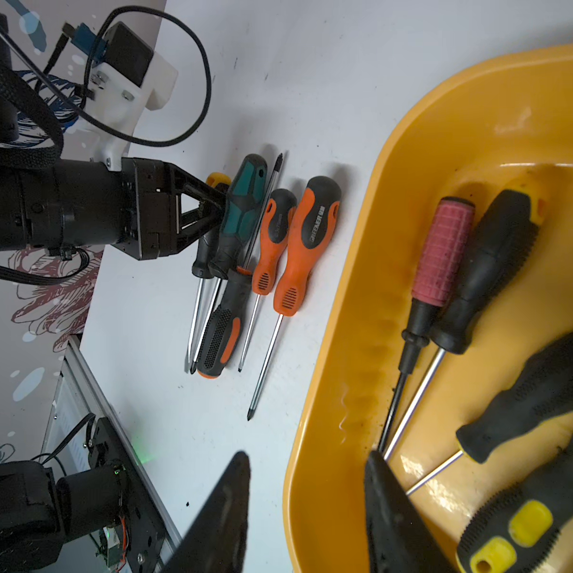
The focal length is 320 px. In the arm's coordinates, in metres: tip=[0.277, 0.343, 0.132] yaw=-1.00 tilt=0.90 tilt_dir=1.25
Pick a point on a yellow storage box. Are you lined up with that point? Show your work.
Yellow storage box: pixel (339, 348)
Where the gripper would land if lowered straight down: (428, 411)
Gap right in the image ≈ -0.024 m
Gap up in the image ≈ 0.033 m
Image right, in the arm's axes = (cos(yaw), sin(yaw)) = (cos(-1.00), sin(-1.00)) = (0.540, -0.841)
Image up, in the arm's axes = (-sin(yaw), cos(yaw)) = (0.841, 0.540)
Move = gap right × image right + gap up × image up = -0.024 × (0.540, -0.841) + 0.033 × (0.841, 0.540) = (0.015, 0.038) m
New position = tip + move = (0.277, 0.343) + (0.015, 0.038) = (0.292, 0.381) m
Length of the move = √(0.015² + 0.038²) = 0.041 m
Lined up (within 0.02 m)? 0.041 ≥ 0.02, so no
